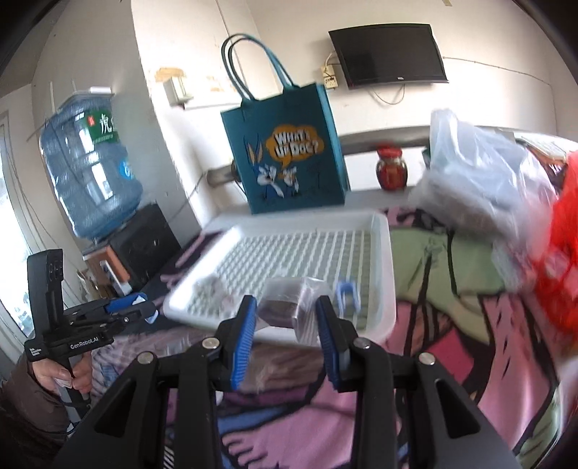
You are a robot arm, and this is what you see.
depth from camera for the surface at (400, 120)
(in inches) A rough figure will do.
Approx. 49 inches

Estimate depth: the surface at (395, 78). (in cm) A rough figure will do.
Approx. 102 centimeters

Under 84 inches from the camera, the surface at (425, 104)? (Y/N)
Y

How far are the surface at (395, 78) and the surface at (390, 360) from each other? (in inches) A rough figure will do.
Approx. 64 inches

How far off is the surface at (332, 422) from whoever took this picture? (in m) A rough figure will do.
Approx. 0.14 meters

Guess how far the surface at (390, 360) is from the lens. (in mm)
Approx. 67 millimeters

